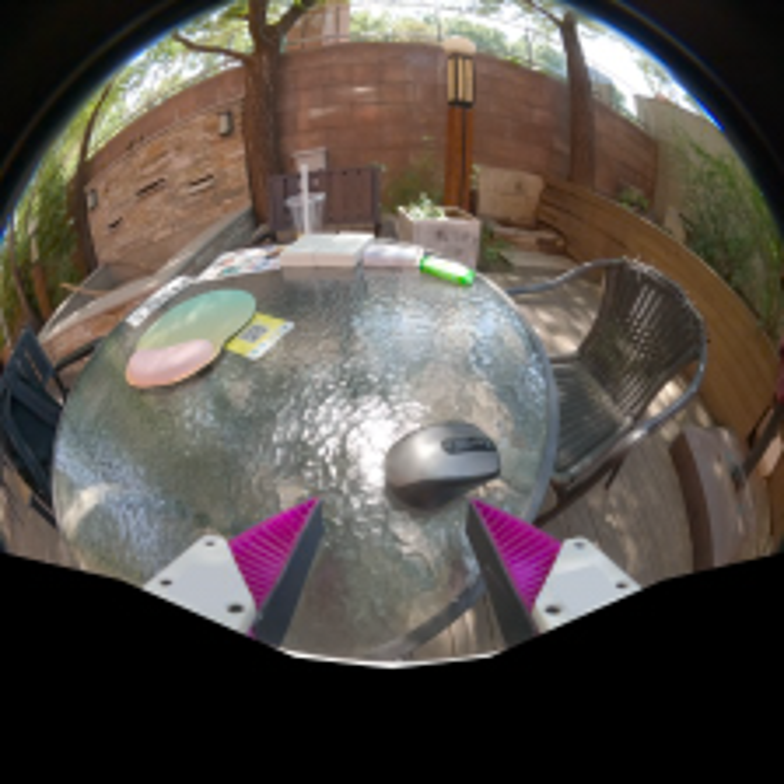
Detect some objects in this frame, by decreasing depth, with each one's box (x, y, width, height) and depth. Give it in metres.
- stone planter box: [396, 206, 87, 64], 1.610 m
- black chair: [508, 259, 199, 266], 0.640 m
- clear plastic cup: [287, 192, 39, 42], 0.551 m
- white box: [280, 231, 94, 39], 0.523 m
- green bottle: [420, 256, 56, 31], 0.478 m
- yellow card: [224, 312, 70, 48], 0.384 m
- green and pink mouse pad: [126, 290, 130, 98], 0.381 m
- gray computer mouse: [385, 420, 115, 88], 0.213 m

